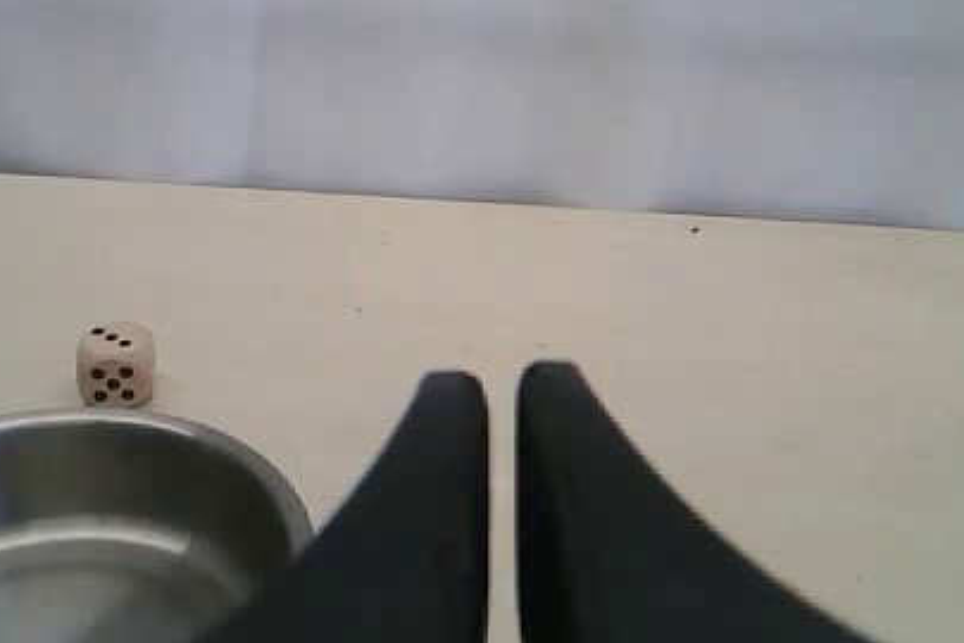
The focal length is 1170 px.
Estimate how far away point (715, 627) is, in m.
0.07
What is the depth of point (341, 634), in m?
0.07
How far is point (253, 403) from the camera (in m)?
0.51
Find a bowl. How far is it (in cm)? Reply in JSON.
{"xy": [8, 427], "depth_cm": 42.7}
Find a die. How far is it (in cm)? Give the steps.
Position in the image: (117, 365)
Endpoints: (77, 366), (153, 366)
Apparent size = 153 - 77 = 76 px
Physical size ≈ 3.1 cm
Depth = focal length · physical size / apparent size = 1170 · 3.1 / 76 = 47.7 cm
